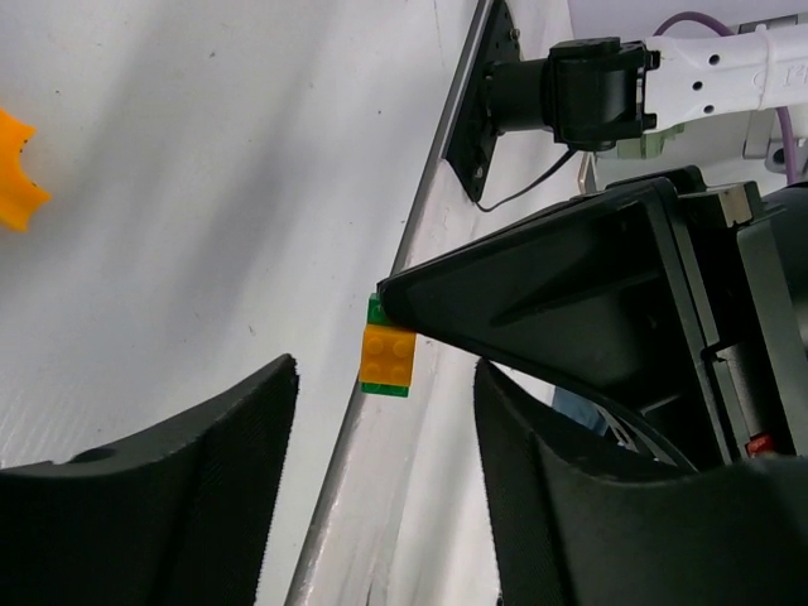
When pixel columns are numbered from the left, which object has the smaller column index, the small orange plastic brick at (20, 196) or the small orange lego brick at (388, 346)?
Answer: the small orange plastic brick
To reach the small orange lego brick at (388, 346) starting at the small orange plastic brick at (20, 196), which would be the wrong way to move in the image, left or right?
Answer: left
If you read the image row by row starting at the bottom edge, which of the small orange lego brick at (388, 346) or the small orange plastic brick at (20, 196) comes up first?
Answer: the small orange lego brick
